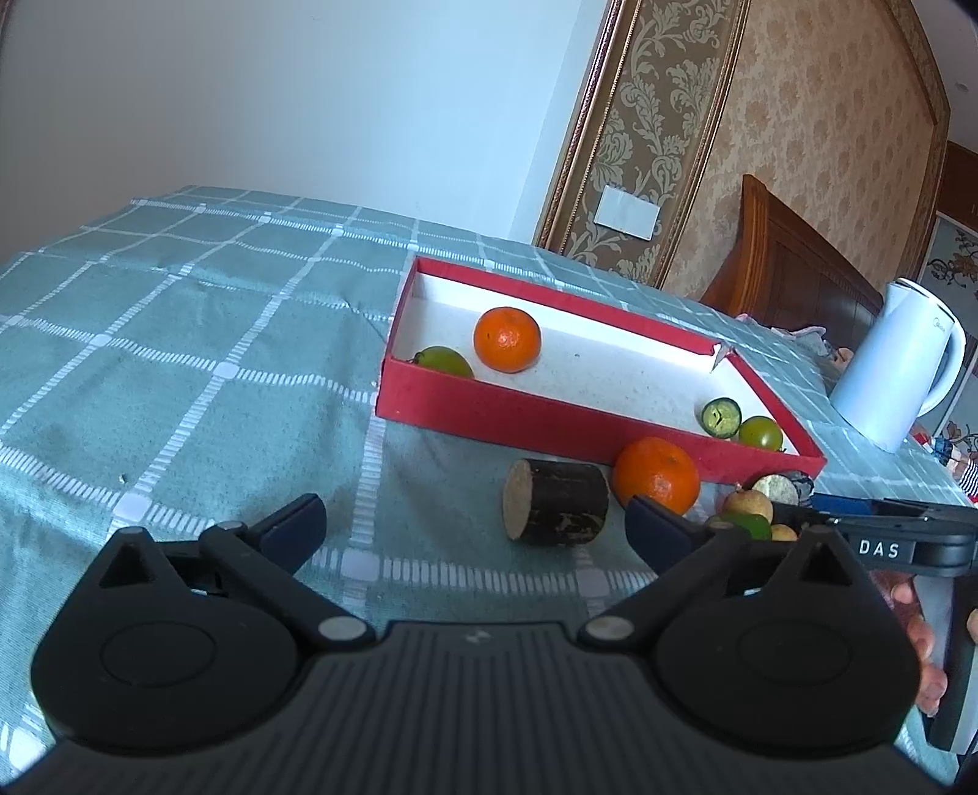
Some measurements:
Q1. Does the dark log fail to be farther from the lens than the orange at 507,335?
A1. Yes.

Q2. If pixel rows were numbered from the bottom of the photo upward, which of the orange at 507,335 or the dark log would sit on a lower-numbered row?
A2. The dark log.

Q3. Leaving out the nearer of the orange at 507,335 and the dark log to the camera, is the orange at 507,335 the one left?
A3. Yes.

